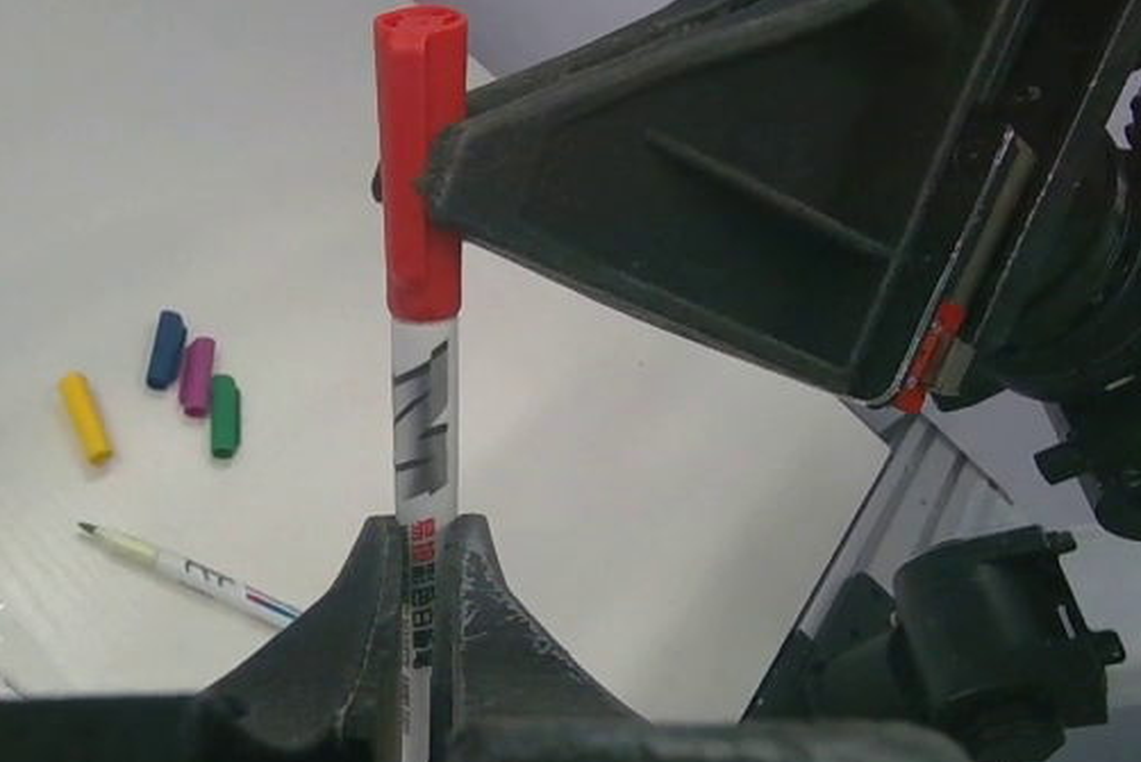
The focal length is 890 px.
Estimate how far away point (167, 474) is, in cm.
39.1
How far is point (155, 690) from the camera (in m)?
0.336
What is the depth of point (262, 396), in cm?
43.7
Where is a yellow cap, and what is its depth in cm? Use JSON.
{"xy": [76, 394], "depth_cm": 38.4}
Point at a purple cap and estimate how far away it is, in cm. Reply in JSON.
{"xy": [203, 349], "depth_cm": 42.8}
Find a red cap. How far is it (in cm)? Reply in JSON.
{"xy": [419, 42], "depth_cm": 10.2}
